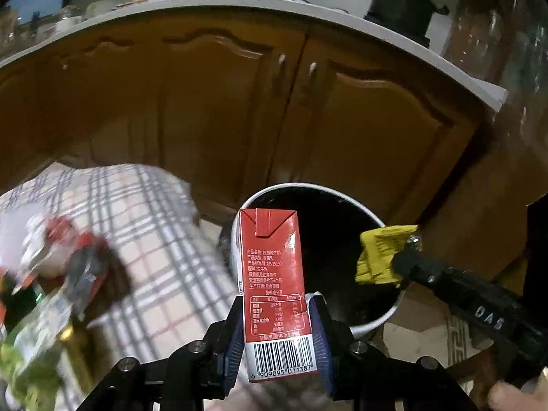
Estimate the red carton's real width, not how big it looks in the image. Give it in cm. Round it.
I'd estimate 3 cm.
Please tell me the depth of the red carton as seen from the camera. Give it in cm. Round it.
It's roughly 10 cm from the lens.
